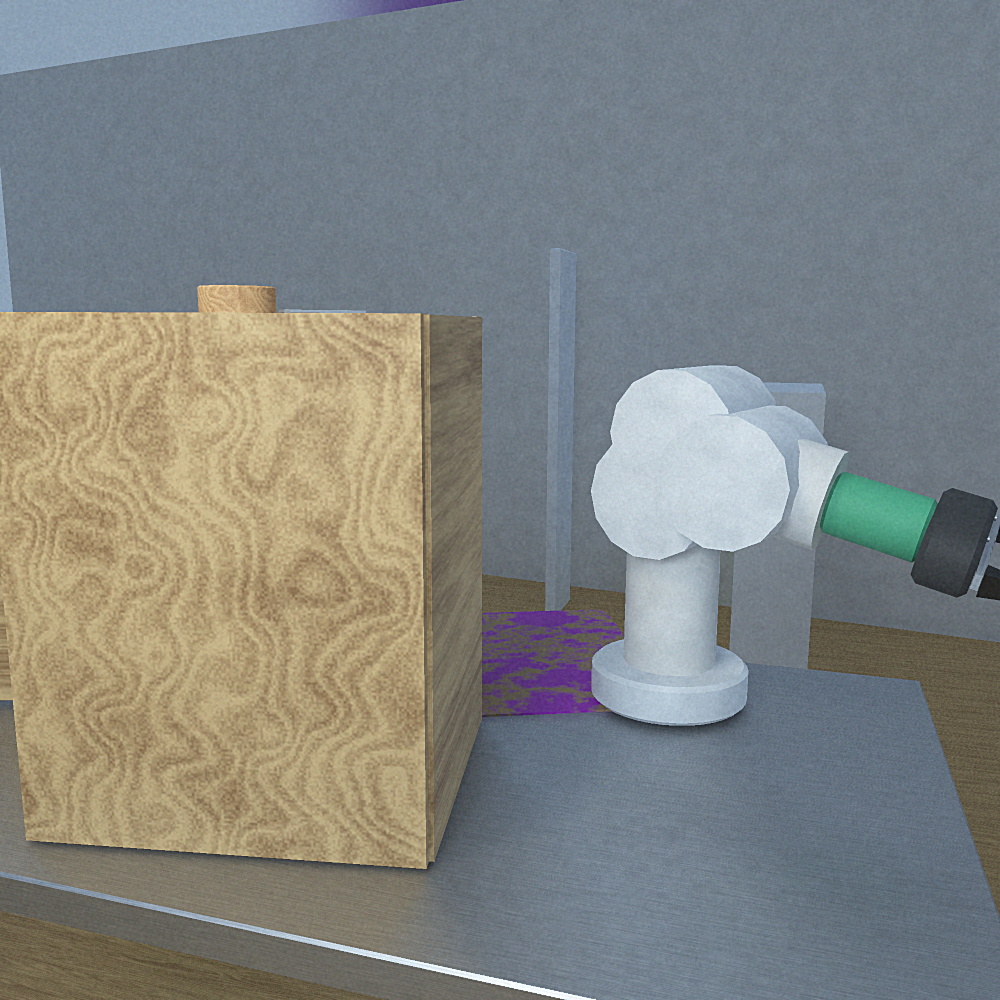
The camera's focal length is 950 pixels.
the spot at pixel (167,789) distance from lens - 0.61 m
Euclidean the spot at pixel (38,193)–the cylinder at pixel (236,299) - 5.44 m
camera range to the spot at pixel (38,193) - 5.28 m
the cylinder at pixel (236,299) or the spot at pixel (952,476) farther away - The spot at pixel (952,476)
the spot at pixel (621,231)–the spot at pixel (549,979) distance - 3.67 m
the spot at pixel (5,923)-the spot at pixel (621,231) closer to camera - The spot at pixel (5,923)
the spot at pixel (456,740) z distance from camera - 0.68 m
